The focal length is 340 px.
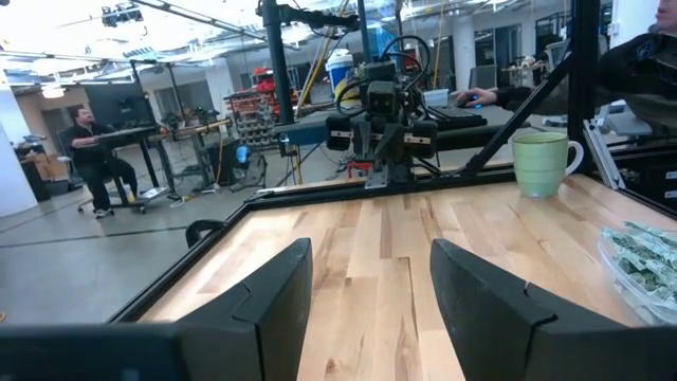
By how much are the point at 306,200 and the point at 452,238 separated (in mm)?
265

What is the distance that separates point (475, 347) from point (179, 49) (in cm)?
447.2

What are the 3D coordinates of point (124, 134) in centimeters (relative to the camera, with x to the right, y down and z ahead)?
(-205.8, -55.7, 322.0)

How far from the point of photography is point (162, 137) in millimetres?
3517

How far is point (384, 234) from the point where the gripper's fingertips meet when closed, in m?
0.339

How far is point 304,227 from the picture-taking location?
19.85 inches

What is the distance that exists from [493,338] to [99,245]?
3358 mm

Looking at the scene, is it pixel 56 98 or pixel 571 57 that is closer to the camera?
pixel 571 57

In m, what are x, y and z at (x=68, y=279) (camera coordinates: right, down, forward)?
(-1.873, 0.591, 2.323)

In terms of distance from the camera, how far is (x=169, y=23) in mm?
3682

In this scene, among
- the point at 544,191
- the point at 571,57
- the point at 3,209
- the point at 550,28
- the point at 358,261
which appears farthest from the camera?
the point at 3,209

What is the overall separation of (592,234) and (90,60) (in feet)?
16.114

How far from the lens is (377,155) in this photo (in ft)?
1.727

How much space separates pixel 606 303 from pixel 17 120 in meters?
5.237

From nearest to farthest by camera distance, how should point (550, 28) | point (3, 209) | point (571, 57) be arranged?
1. point (571, 57)
2. point (550, 28)
3. point (3, 209)

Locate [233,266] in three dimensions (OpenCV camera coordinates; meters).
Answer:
(-0.140, 0.094, 0.442)

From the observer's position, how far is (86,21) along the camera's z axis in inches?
144.30

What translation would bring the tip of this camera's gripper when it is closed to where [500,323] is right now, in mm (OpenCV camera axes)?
(22, 7, -42)

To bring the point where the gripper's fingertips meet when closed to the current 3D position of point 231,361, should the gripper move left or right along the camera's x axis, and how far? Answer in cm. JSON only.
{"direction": "left", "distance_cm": 2.5}

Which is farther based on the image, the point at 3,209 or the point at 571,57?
the point at 3,209

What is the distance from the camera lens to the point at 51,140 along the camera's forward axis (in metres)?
3.962

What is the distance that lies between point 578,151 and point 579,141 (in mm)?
30

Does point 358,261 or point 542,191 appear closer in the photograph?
point 358,261

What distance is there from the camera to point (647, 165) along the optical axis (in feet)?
1.619

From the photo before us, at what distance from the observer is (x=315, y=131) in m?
0.612

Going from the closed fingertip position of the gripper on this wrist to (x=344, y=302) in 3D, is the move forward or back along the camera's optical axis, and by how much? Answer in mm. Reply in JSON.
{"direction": "forward", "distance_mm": 232}

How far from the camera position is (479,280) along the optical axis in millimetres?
76
